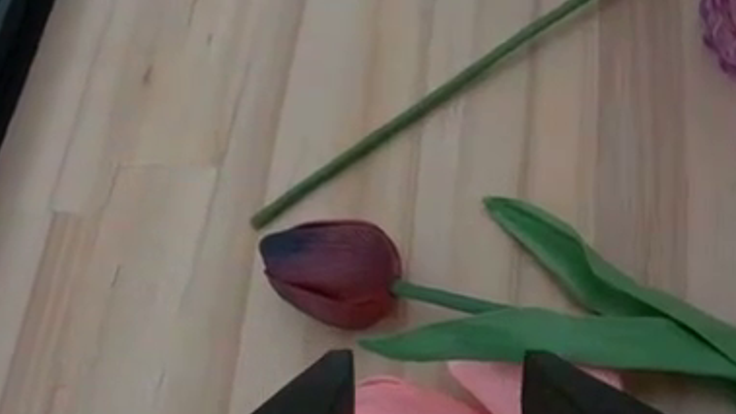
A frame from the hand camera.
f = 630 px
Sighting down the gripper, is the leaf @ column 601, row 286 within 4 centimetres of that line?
no
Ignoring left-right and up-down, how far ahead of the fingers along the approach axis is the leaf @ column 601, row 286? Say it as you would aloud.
eight centimetres
